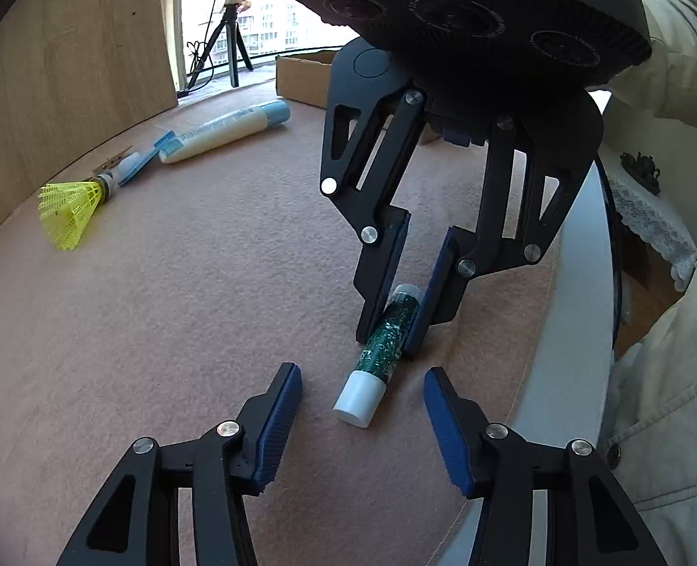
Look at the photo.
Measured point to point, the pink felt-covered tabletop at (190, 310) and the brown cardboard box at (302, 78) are 34cm apart.
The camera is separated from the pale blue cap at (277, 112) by 28cm.
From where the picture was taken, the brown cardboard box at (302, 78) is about 33cm away.
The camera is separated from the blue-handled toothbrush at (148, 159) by 23cm.
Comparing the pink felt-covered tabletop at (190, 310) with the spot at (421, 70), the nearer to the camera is the spot at (421, 70).
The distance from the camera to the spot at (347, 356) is 13cm.
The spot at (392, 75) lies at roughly 10cm from the camera.
